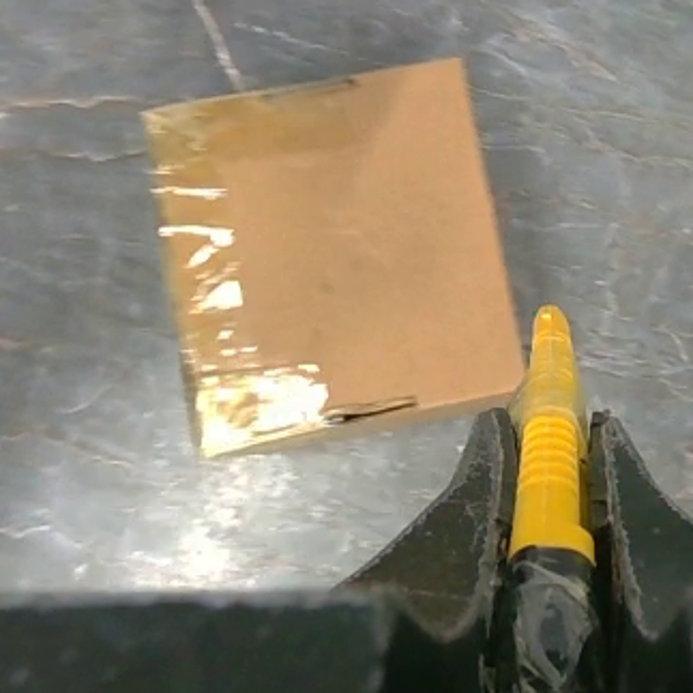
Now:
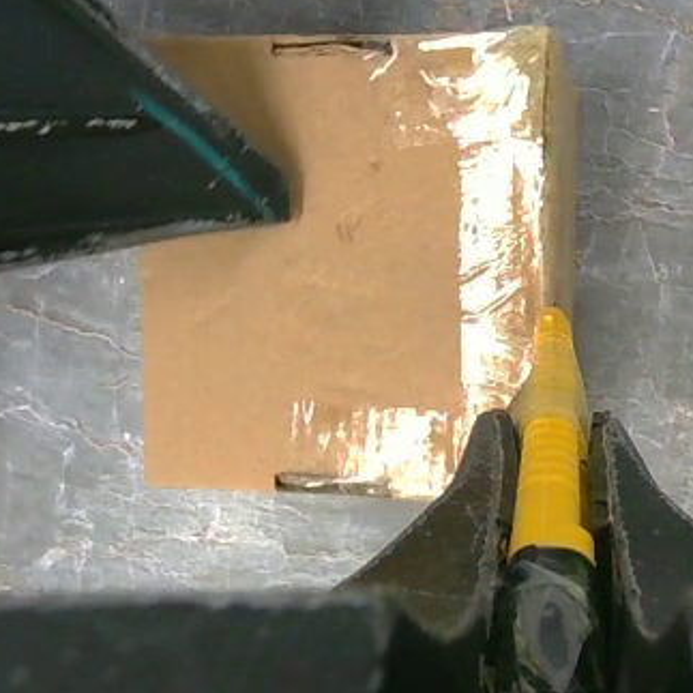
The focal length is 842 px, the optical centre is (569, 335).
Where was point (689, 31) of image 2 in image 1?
[627, 224]
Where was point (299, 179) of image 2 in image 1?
moved
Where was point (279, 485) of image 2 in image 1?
moved
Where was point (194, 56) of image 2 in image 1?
moved
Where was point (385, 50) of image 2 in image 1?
moved
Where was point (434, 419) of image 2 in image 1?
hidden
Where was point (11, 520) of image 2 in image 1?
hidden
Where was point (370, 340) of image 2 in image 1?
moved
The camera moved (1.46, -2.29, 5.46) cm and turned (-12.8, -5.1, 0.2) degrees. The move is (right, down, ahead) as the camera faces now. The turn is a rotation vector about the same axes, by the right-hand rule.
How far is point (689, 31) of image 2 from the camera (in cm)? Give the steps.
Same point in image 1: (627, 224)
Lens distortion: small
Without the rotation = (627, 224) rotated by (12.8, 5.1, -0.2) degrees = (708, 21)
Shift in x = 708 - 689 = 19 px
Pixels from centre = 708 - 569 = 139 px
Depth = (focal length · move right - pixels from centre · move ahead) / shift = (842 · 1.46 - 139 · 5.46) / 19 = (1229.32 - 758.94) / 19 = 470.38 / 19 = 24.8 cm
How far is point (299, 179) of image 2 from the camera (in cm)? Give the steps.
Same point in image 1: it moved, so can't triangulate
Estimated depth ≈ 19.9 cm
